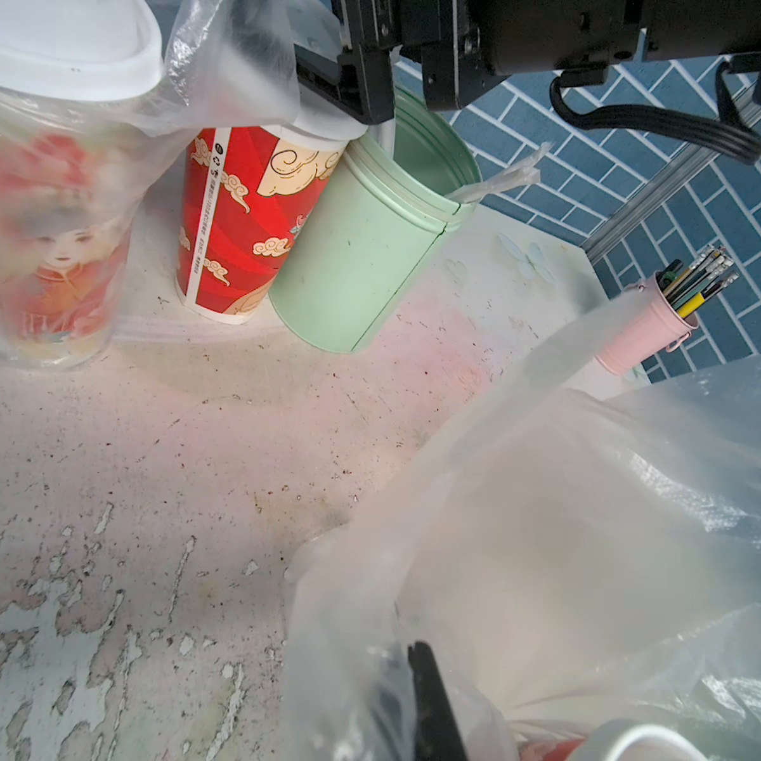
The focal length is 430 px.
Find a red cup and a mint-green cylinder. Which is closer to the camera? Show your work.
Red cup: at (258, 175), depth ≈ 22.6 cm
Mint-green cylinder: at (380, 220), depth ≈ 27.3 cm
Depths: 22.6 < 27.3
Closer to the camera: red cup
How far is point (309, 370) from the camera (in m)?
0.34
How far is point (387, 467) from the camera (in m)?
0.34
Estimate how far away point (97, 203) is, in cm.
16.7
